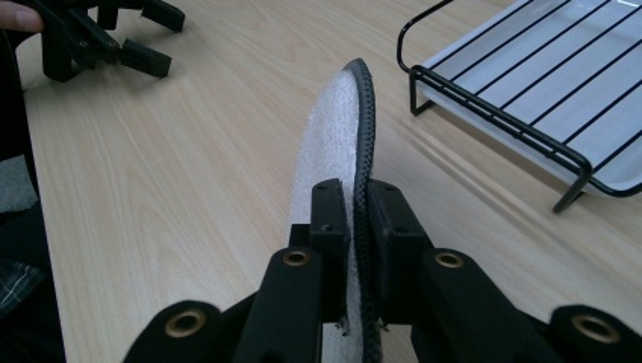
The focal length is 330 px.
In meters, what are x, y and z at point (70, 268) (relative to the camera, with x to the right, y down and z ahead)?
(-0.167, 0.058, 0.218)

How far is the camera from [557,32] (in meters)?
0.24

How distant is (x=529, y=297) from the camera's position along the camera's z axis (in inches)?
6.12

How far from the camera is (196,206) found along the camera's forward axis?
22.7 cm

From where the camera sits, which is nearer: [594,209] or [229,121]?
[594,209]

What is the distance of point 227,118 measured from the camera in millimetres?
271

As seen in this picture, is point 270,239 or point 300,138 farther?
point 300,138

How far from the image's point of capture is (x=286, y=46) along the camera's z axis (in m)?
0.31

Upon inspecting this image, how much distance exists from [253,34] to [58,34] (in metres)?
0.17

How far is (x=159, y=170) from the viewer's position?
25.4 cm

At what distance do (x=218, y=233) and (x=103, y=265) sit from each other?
0.08 m

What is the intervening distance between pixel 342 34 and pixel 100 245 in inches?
10.34

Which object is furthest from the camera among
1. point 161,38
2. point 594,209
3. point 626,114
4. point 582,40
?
point 161,38

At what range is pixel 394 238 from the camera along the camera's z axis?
0.235 ft

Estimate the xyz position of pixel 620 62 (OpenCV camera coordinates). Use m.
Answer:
(0.197, -0.078, 0.216)

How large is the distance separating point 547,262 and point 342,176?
0.402 ft

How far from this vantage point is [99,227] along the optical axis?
0.23 m

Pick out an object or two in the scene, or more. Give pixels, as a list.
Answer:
- insole [333, 129]
